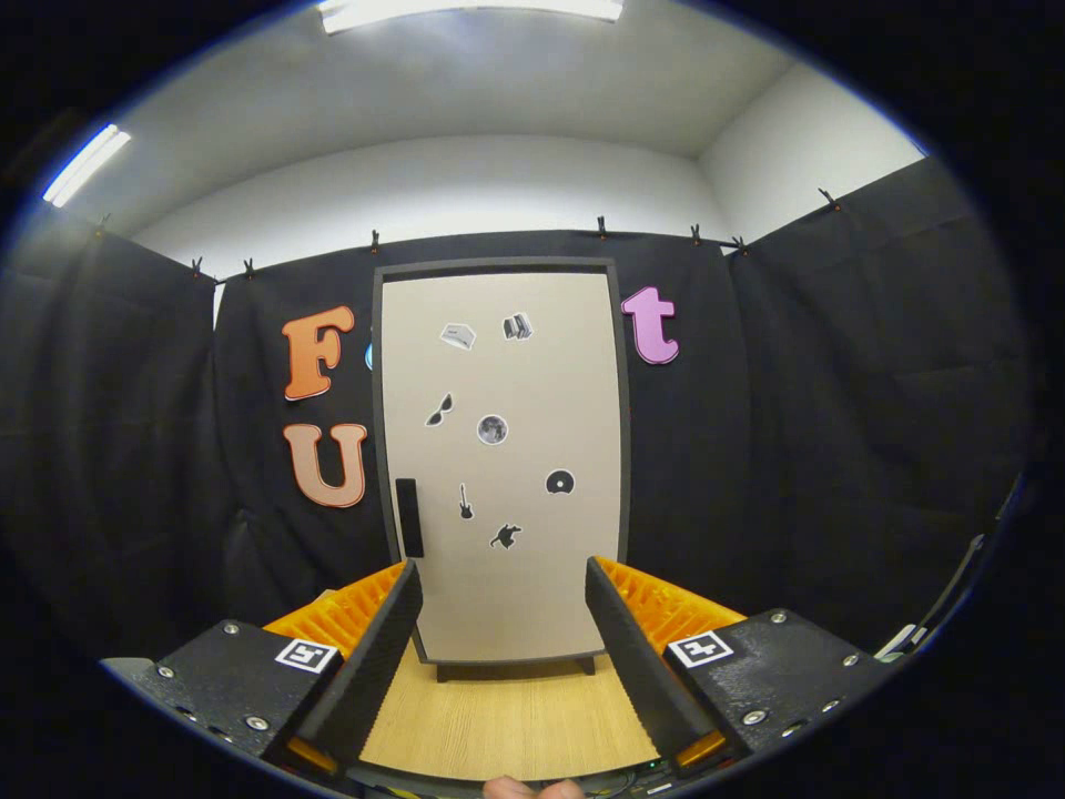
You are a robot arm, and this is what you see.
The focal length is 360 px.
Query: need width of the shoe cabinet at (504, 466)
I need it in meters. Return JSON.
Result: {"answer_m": 0.360}
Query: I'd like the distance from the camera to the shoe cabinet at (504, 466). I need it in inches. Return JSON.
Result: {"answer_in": 20.5}
